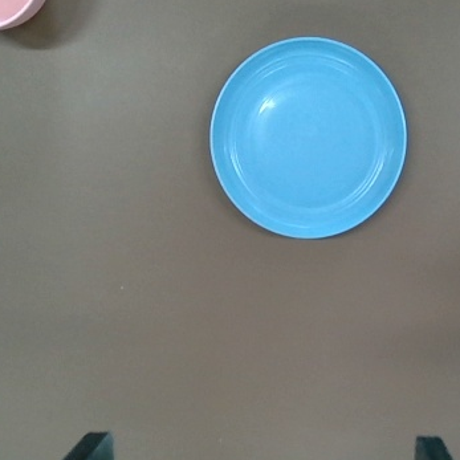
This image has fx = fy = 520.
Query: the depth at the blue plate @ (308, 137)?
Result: 0.537 meters.
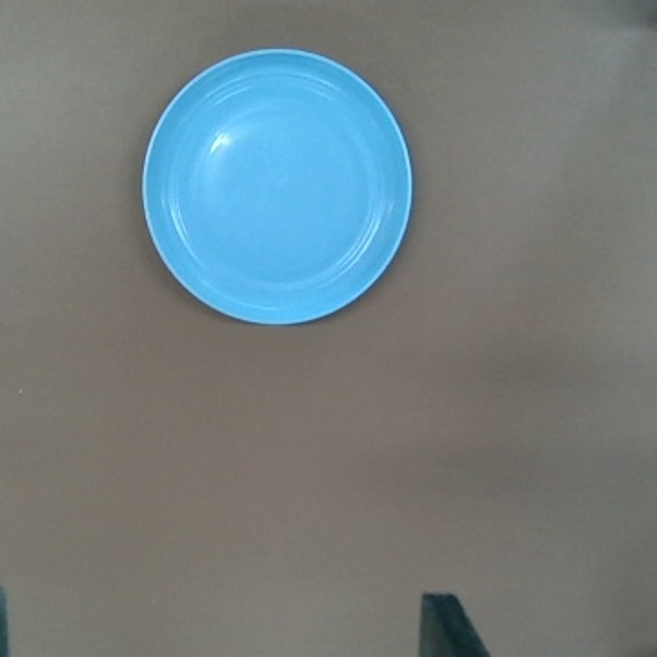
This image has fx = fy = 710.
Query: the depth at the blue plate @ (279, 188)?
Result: 0.538 meters.
